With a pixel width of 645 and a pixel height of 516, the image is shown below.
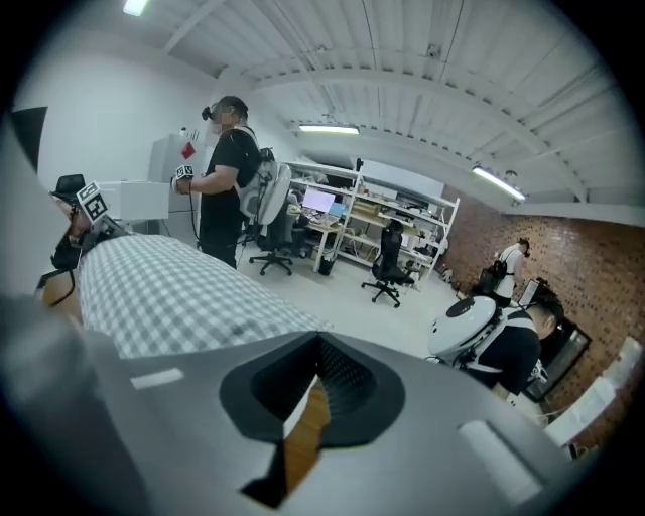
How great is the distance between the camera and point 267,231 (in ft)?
6.69
